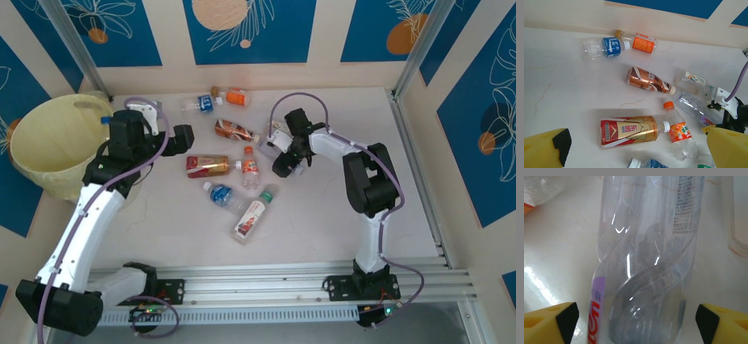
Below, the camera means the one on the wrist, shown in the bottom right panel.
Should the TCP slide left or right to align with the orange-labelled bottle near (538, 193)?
Left.
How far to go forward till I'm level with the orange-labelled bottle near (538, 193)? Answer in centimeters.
About 4.5 cm.
